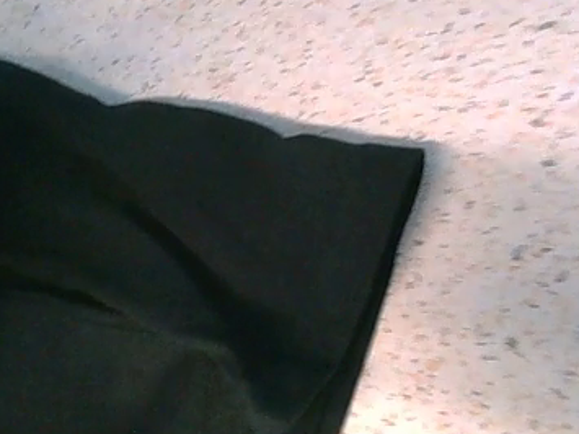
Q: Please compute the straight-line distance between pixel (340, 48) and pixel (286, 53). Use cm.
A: 2.5
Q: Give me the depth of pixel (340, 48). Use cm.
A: 28.3
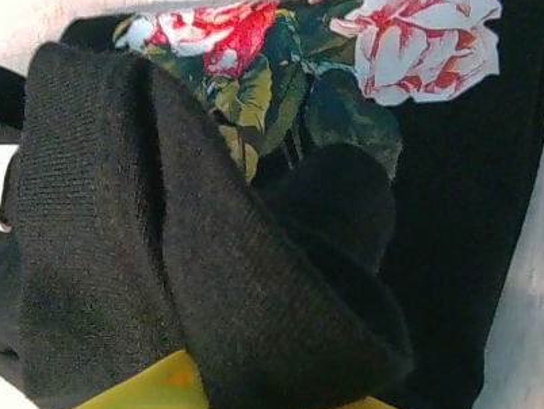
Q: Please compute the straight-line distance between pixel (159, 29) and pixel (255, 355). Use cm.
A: 21.4
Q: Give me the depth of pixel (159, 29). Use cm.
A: 25.0
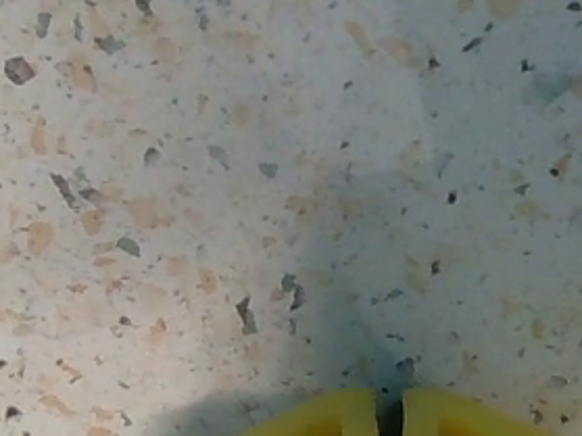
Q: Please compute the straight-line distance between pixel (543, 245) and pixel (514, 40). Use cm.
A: 2.3
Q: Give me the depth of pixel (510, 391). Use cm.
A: 9.3
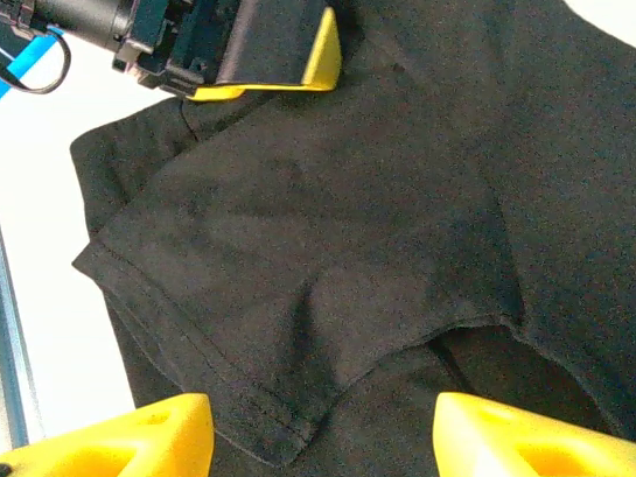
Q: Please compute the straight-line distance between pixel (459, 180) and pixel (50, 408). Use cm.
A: 25.3
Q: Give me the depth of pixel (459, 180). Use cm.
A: 19.3
